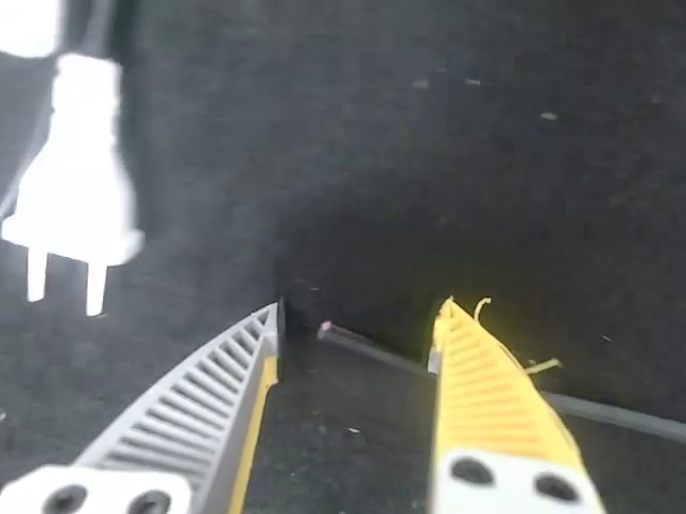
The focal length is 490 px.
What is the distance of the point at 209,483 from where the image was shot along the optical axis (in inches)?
2.93

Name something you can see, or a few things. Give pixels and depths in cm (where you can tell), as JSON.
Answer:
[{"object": "thin cable", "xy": [370, 351]}, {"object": "loose white two-prong plug", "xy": [74, 202], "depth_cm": 9.7}]

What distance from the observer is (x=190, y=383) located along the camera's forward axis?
9.5cm

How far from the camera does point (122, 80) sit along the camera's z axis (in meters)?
0.102

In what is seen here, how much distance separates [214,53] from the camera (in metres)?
0.101

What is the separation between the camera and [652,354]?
0.131 metres

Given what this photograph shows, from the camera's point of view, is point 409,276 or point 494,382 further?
point 409,276

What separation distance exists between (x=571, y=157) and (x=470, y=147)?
24mm

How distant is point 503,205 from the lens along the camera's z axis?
11.5cm

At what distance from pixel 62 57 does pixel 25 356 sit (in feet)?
0.237

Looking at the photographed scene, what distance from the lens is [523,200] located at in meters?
0.115

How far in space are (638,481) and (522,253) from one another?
0.085 m

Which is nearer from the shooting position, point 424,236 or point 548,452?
point 548,452

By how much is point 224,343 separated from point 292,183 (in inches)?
1.51

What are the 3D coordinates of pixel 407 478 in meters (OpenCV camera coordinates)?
(0.022, 0.065, 0.140)

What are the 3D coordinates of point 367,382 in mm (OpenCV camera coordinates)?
(10, 35, 129)

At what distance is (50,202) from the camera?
97mm

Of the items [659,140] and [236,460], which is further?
[659,140]
